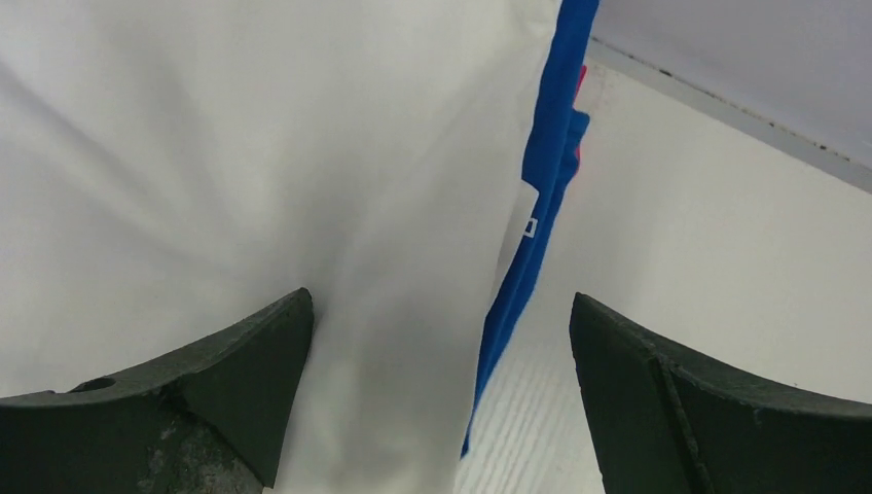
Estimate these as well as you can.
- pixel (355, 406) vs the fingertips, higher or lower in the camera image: lower
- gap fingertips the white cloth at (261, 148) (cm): 8.1
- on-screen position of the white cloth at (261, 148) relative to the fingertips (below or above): above
